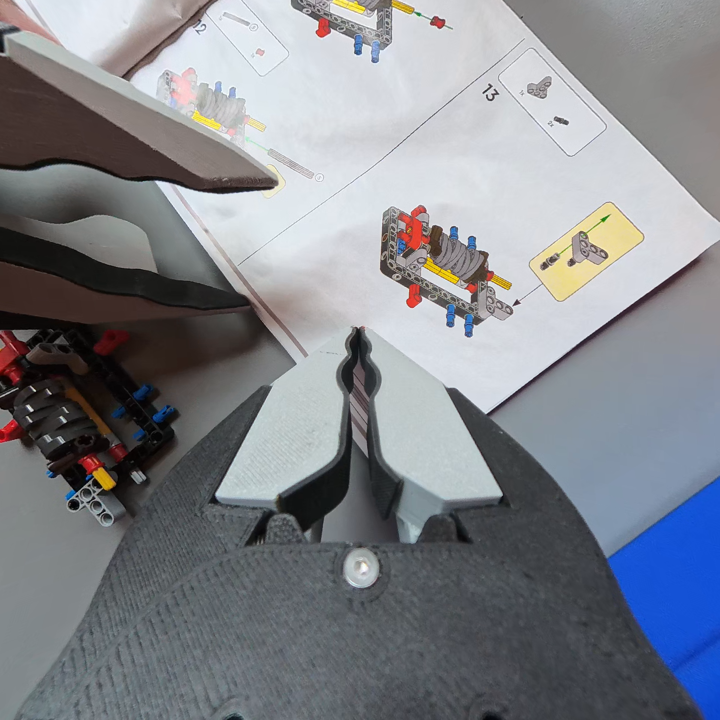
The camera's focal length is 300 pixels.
| nearer item, the spot at pixel <700, 445> vs the spot at pixel <566, 575> | spot at pixel <566, 575> |
| the partly built black-framed lego assembly at <78, 413> depth (mm) | 144 |
| the spot at pixel <307, 332> camera distance (mm) | 157 |
